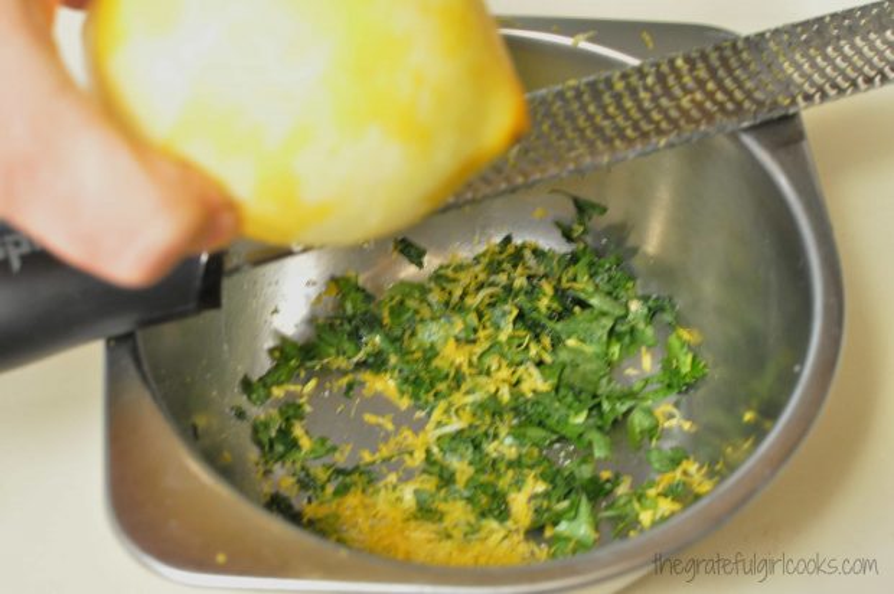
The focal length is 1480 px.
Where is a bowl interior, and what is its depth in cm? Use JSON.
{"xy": [658, 234], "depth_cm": 38.7}
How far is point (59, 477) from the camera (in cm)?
35.3
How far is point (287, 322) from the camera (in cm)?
39.1
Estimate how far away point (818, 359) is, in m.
0.312
